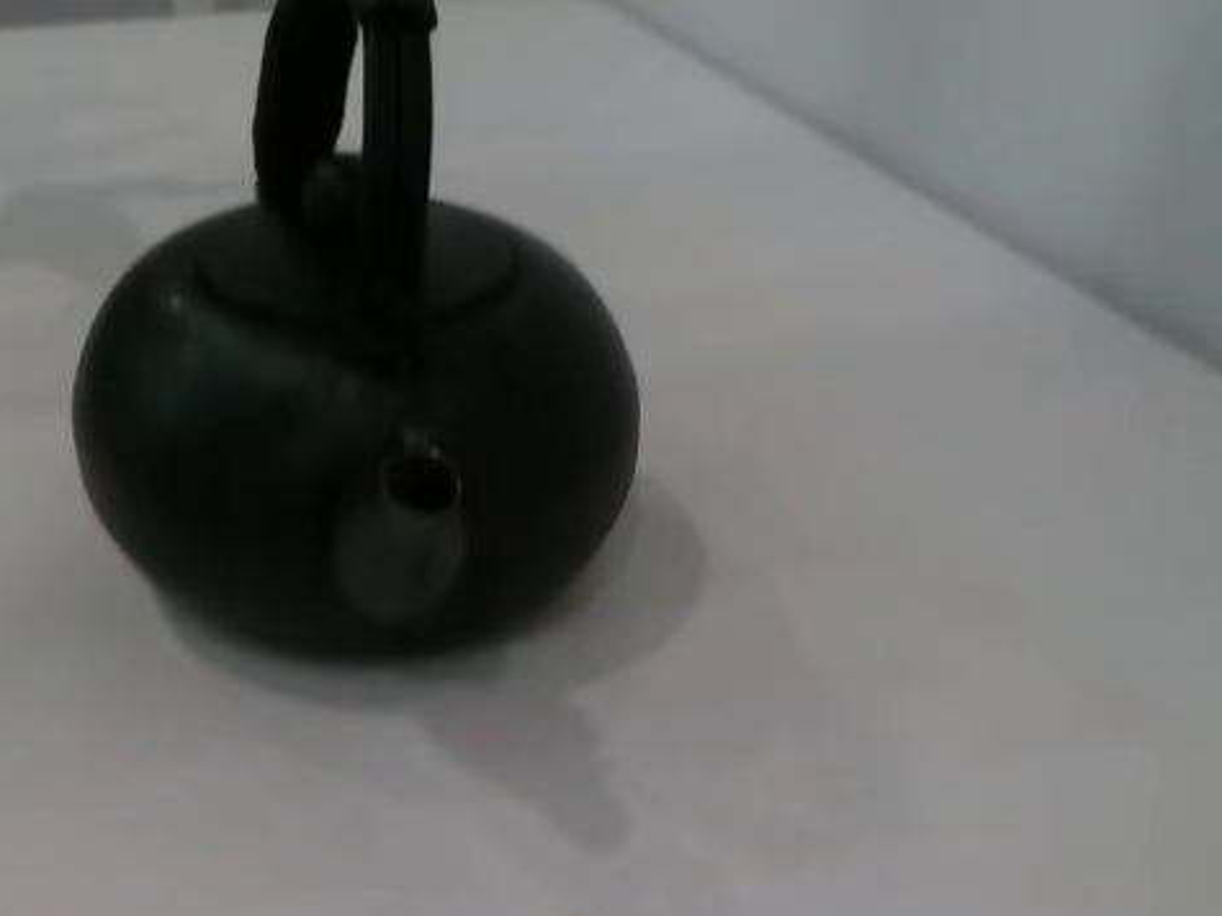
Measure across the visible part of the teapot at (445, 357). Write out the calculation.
Physical span ≈ 10.8 cm
Opposite edges: (198, 221), (635, 462)
Apparent span = sqrt((635 - 198)^2 + (462 - 221)^2) = 499 px
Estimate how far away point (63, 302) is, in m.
0.499
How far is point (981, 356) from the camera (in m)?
0.503
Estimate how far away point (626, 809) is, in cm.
32.2
